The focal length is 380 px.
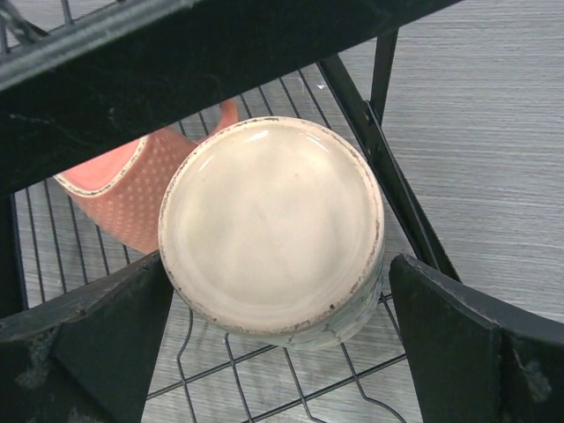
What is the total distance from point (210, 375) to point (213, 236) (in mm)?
184

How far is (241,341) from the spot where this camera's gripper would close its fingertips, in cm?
14.2

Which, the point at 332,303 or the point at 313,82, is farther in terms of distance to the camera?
the point at 313,82

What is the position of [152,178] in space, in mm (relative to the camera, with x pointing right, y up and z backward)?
(-62, 16, -185)

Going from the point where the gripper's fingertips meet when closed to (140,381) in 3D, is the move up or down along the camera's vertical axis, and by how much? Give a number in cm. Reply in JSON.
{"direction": "down", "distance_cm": 3.3}

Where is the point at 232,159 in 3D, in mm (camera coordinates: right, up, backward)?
(-16, 17, -124)

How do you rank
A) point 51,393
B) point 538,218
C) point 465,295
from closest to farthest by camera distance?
point 51,393 → point 465,295 → point 538,218

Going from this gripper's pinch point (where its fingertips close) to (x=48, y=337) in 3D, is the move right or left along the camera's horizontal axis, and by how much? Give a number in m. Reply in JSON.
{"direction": "left", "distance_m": 0.044}

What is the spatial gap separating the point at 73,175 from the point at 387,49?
15.4cm

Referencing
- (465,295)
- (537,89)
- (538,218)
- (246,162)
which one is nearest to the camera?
(465,295)

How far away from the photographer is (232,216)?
0.392 ft

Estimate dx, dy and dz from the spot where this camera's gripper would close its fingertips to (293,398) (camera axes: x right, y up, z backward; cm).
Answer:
(0.9, -10.6, -10.4)

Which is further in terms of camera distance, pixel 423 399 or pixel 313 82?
pixel 313 82

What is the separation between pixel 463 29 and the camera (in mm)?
319

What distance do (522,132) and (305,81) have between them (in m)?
0.176

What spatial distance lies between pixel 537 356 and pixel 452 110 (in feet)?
0.900

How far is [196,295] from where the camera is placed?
114 mm

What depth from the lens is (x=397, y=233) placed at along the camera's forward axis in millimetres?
276

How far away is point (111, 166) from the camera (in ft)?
0.596

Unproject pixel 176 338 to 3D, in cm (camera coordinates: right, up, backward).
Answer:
(-7.7, -9.3, -27.8)

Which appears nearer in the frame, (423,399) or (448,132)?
(423,399)

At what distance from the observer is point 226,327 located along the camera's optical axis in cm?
11.2

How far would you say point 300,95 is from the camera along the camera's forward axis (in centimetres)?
32.7

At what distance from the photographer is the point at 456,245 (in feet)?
0.875

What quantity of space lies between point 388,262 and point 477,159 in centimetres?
10.4

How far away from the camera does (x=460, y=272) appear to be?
0.261m

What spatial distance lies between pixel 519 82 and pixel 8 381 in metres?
0.354
